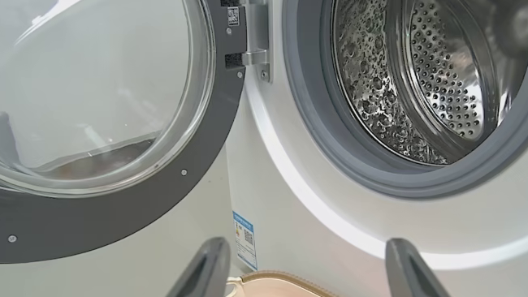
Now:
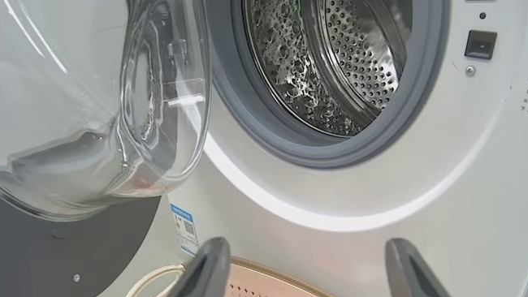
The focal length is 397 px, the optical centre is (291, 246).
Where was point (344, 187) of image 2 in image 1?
[424, 220]
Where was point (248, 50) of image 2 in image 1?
[331, 63]
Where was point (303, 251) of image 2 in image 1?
[368, 281]
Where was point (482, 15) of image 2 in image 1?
out of view
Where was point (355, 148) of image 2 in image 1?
[442, 181]
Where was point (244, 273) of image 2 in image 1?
[301, 294]
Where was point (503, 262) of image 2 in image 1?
out of view
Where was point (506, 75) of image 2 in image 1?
out of view
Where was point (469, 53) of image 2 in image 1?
out of view
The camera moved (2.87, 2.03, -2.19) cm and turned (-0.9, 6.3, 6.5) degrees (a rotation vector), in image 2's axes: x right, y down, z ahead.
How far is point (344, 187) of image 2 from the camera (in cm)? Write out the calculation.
In image 1: (424, 220)
Lens distortion: small
With the camera's turn undone = (424, 220) rotated by (0.9, -6.3, -6.5) degrees = (373, 203)
Parallax in x = 373 − 344 = 29 px
Pixels from centre = 373 − 291 = 82 px
Depth = (focal length × move right − pixels from centre × move ahead) / parallax = (397 × 2.87 − 82 × (-2.19)) / 29 = (1139.39 − (-179.58)) / 29 = 1318.97 / 29 = 45.5 cm
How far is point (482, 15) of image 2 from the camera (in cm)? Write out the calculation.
In image 1: out of view, so can't triangulate
Estimated depth ≈ 29.9 cm
